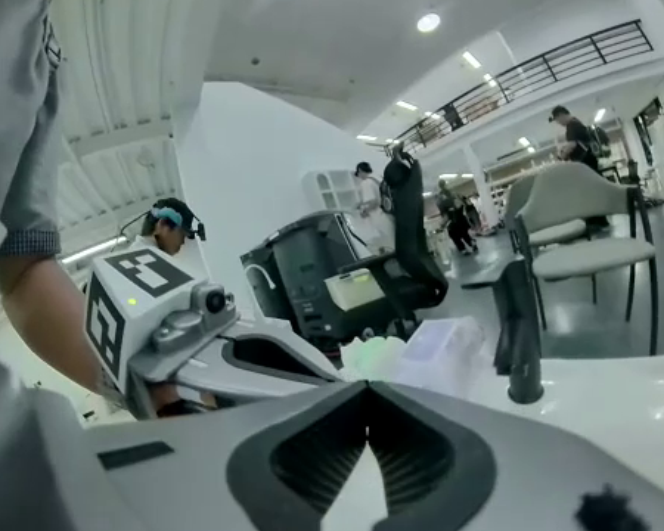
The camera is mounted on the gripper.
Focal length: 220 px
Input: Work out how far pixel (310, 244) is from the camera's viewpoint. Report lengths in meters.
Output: 1.49 m
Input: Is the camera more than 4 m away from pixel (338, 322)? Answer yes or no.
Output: No
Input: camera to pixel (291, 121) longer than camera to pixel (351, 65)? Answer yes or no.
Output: No
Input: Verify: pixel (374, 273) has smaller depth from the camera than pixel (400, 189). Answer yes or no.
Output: Yes
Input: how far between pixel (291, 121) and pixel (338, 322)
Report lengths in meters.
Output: 2.97 m
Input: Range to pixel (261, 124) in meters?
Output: 2.68 m
